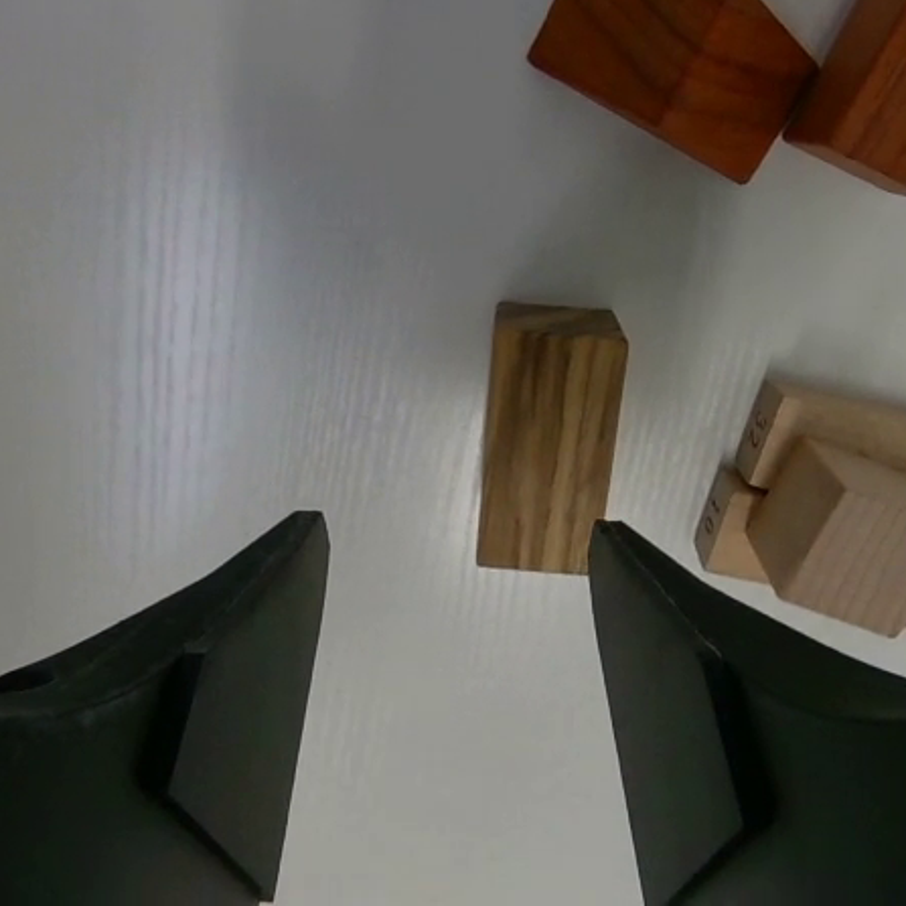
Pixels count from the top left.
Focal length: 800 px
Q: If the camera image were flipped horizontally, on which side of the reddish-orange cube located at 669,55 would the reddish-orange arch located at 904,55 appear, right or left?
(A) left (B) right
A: (A)
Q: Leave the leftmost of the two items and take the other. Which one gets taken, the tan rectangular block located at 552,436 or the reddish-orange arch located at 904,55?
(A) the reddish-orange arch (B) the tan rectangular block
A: (A)
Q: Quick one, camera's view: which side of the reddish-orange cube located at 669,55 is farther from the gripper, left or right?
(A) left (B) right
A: (B)
